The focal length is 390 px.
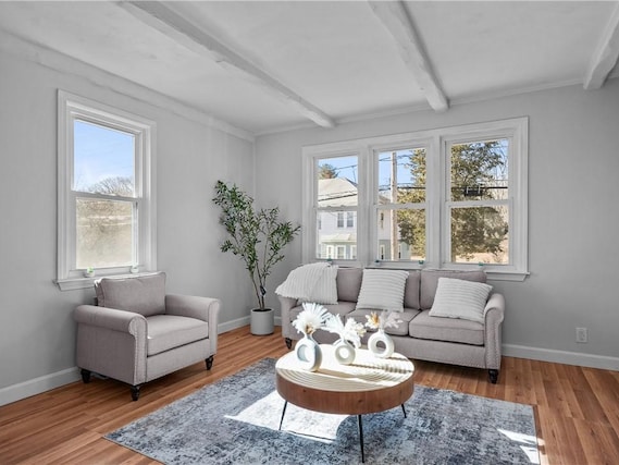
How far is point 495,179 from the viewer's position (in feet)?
13.4

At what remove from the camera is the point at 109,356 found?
3041mm

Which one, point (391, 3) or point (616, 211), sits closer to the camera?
point (391, 3)

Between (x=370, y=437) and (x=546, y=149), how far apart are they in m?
3.15

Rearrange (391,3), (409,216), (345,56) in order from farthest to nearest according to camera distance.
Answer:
(409,216) → (345,56) → (391,3)

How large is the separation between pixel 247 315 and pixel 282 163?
210 cm

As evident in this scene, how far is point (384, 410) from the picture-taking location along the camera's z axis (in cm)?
212

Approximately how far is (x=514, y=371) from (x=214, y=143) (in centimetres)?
404

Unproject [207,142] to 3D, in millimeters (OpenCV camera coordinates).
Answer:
(-1219, -1080, 4742)

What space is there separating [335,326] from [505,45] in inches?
97.9

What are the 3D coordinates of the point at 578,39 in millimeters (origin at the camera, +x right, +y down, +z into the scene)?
(2008, -1438, 2870)

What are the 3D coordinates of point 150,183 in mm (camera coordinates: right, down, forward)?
(-1615, -499, 4059)

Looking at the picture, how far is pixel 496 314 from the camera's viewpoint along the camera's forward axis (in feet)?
10.3

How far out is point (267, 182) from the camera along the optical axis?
5.42m

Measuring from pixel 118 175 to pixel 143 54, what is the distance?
1205 mm

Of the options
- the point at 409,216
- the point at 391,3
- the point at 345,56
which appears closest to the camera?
the point at 391,3

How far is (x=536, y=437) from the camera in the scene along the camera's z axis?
2.31m

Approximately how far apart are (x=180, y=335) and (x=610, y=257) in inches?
152

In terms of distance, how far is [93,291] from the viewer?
3.50 m

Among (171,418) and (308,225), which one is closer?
(171,418)

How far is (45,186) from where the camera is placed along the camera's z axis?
125 inches

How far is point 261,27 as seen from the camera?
2780 millimetres

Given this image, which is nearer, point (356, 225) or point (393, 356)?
point (393, 356)
